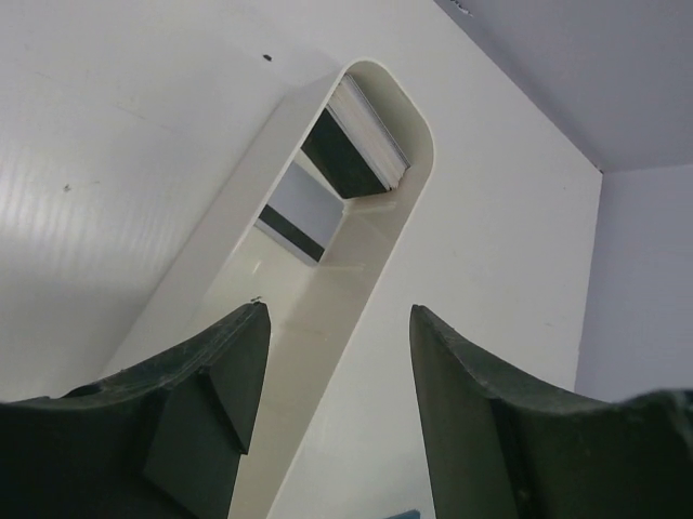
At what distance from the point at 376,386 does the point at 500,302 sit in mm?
225

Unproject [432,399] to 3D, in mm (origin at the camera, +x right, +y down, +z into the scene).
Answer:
(20, 34, 105)

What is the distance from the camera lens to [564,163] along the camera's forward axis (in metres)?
0.641

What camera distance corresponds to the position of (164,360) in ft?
0.300

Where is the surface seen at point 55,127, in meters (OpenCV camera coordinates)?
(-0.162, -0.075, 0.229)

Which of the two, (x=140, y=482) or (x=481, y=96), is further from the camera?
(x=481, y=96)

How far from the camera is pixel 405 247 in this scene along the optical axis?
0.414 meters

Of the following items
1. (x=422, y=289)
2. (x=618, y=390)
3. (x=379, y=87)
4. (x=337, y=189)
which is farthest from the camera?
(x=618, y=390)

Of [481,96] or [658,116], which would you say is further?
[658,116]

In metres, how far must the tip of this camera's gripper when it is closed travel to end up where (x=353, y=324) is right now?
0.127

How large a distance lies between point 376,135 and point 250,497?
0.250 metres

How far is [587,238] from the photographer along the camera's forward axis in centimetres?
70.5

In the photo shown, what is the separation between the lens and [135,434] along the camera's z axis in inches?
2.40

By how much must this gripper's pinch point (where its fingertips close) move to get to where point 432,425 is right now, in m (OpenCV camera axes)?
(0.025, 0.024, -0.044)

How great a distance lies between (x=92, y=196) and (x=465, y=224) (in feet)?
1.192

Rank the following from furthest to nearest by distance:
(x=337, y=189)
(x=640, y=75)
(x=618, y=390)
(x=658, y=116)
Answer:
(x=618, y=390) → (x=658, y=116) → (x=640, y=75) → (x=337, y=189)

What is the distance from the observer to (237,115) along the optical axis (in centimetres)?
29.8

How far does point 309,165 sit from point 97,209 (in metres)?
0.152

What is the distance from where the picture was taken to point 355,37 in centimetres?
36.6

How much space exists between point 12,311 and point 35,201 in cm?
5.9

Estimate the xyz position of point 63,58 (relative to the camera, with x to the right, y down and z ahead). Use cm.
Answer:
(-15.8, -11.3, 23.0)

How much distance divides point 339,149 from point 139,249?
15.0 centimetres

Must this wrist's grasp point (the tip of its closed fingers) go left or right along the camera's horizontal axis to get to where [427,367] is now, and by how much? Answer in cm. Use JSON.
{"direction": "right", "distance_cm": 2.5}

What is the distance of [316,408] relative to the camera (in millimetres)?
253

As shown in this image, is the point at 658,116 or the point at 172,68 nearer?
the point at 172,68

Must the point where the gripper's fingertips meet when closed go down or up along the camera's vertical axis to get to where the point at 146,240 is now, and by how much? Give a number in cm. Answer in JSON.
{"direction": "up", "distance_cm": 3.1}

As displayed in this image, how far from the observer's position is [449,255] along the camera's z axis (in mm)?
460
